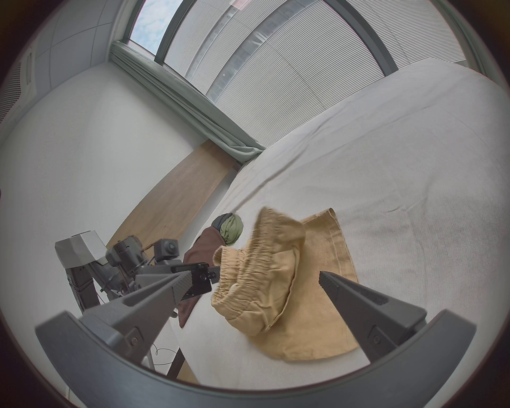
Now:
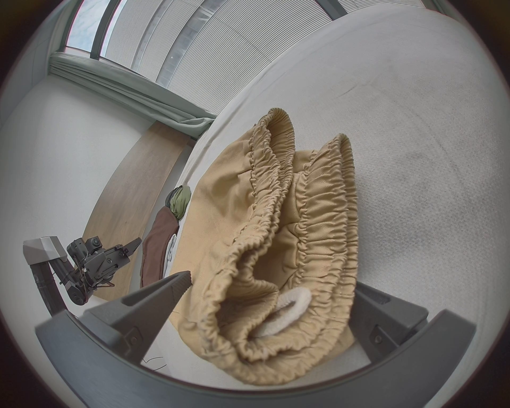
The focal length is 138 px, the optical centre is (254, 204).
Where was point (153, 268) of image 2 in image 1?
hidden
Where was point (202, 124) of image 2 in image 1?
[250, 153]
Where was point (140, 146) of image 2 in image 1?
[190, 159]
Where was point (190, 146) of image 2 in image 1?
[235, 169]
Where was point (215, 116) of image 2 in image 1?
[264, 148]
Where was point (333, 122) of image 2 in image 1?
[376, 233]
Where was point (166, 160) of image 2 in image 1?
[212, 178]
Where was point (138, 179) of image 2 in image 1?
[184, 190]
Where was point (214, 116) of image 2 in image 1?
[263, 148]
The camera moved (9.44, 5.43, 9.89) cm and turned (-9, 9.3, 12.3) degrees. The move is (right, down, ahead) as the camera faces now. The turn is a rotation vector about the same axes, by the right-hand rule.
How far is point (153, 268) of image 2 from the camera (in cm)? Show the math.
Match in image 1: hidden, so can't triangulate
Estimated depth ≈ 37.1 cm
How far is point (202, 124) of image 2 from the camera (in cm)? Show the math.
Match in image 1: (250, 153)
Lens distortion: too large to triangulate
Estimated depth ≈ 103.9 cm
